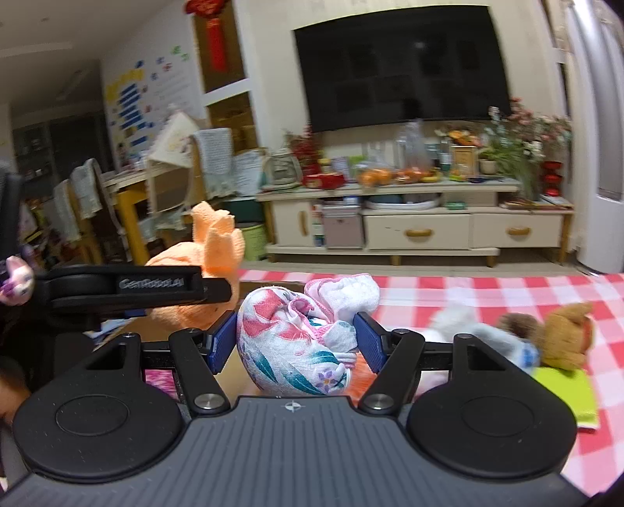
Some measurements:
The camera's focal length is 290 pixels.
Relative to the point at (x=479, y=296), how far back does the point at (x=543, y=202) sit? Round it. Use a full sentence. The extra depth of the point at (x=543, y=202) over the point at (x=479, y=296) is 58 centimetres.
Is the point at (x=205, y=121) farther from the camera than the point at (x=415, y=46), or is it the other way around? Use a full sentence. Between the point at (x=205, y=121) and the point at (x=415, y=46), the more distant from the lens is the point at (x=205, y=121).
What's the depth of the point at (x=309, y=209) in this frame? Round it. Use a full sentence. The point at (x=309, y=209) has a depth from the camera of 144 centimetres.
For this image, is the camera closer to the point at (x=397, y=80) or not, when compared with the point at (x=186, y=210)? Return a boolean. True
What is the distance between the point at (x=397, y=80) and the point at (x=205, y=121), measured point to point? Round it. Use a full sentence. Going straight from the point at (x=397, y=80) to the point at (x=205, y=121) covers 119 centimetres.
